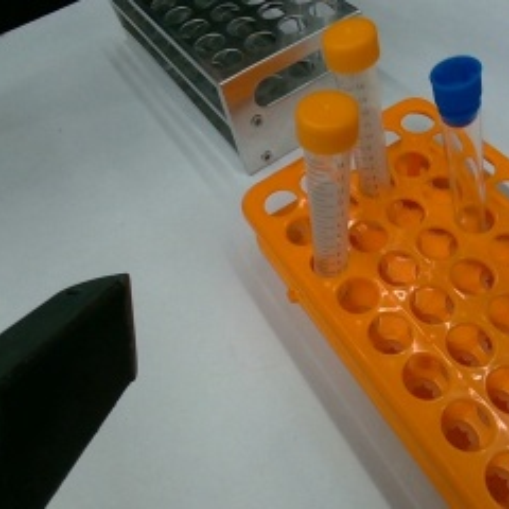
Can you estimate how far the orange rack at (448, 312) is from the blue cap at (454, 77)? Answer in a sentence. Going straight from the blue cap at (454, 77) to the orange rack at (448, 312) covers 9.5 centimeters.
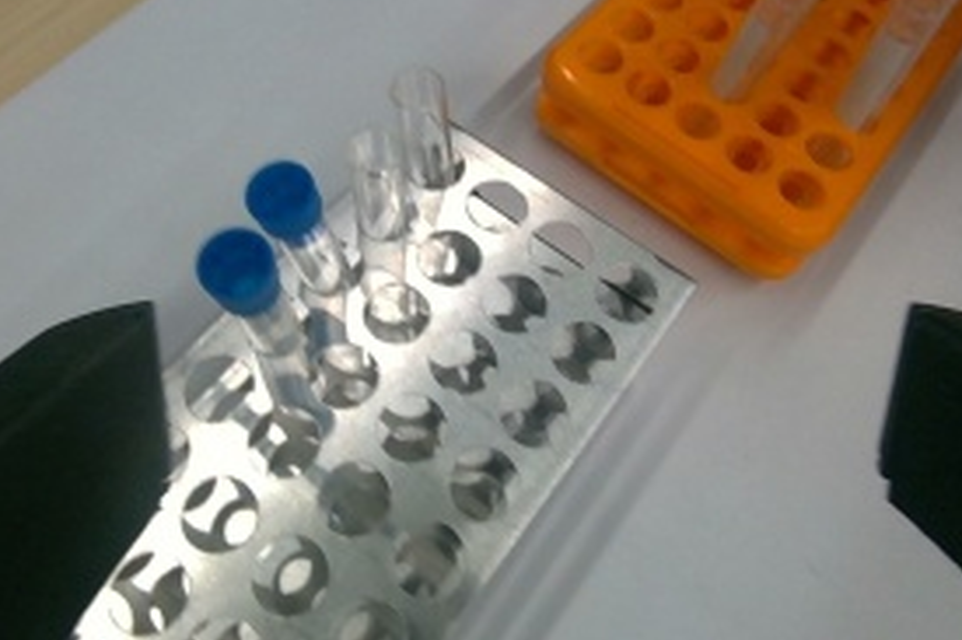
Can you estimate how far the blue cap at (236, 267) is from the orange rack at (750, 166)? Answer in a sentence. Going straight from the orange rack at (750, 166) to the blue cap at (236, 267) covers 20.7 centimeters.
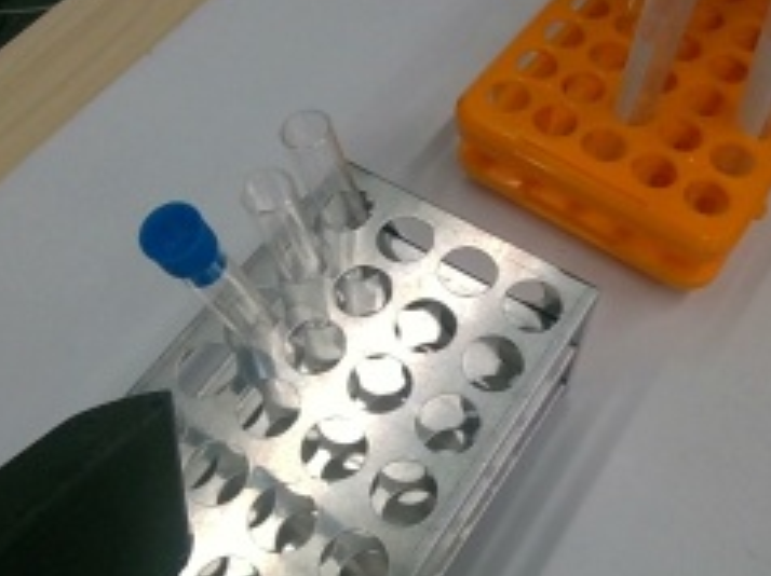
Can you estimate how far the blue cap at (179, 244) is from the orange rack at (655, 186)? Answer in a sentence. Going straight from the orange rack at (655, 186) to the blue cap at (179, 244) covers 19.2 centimeters.
